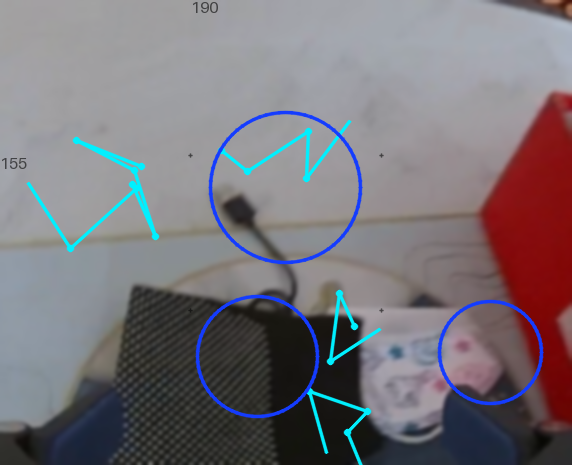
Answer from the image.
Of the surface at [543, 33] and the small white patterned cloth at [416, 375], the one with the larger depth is the surface at [543, 33].
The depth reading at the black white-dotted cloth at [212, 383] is 26.3 cm.
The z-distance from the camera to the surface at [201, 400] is 25.7 cm.
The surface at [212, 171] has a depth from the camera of 36.3 cm.
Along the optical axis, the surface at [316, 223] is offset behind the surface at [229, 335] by 7.4 cm.
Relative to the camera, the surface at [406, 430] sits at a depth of 27.6 cm.
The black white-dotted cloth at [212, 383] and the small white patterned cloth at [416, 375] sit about 10.6 cm from each other.
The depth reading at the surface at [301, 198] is 36.1 cm.
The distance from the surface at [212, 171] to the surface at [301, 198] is 5.8 cm.
